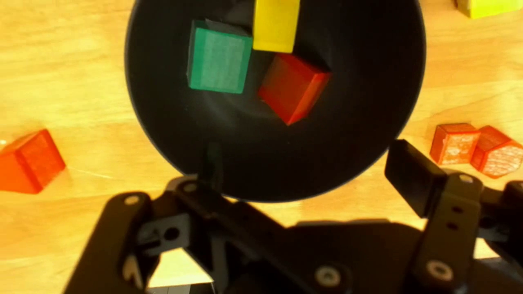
how wide would u say the red block located at x=292, y=88 is
(Unit: m) Leave out the unit.

0.043

Checking: how far is the green block located at x=220, y=59 from my camera right now? (Unit: m) Leave out the unit.

0.195

What's the camera depth reading for the yellow block located at x=276, y=24? (Unit: m) Leave out the unit.

0.188

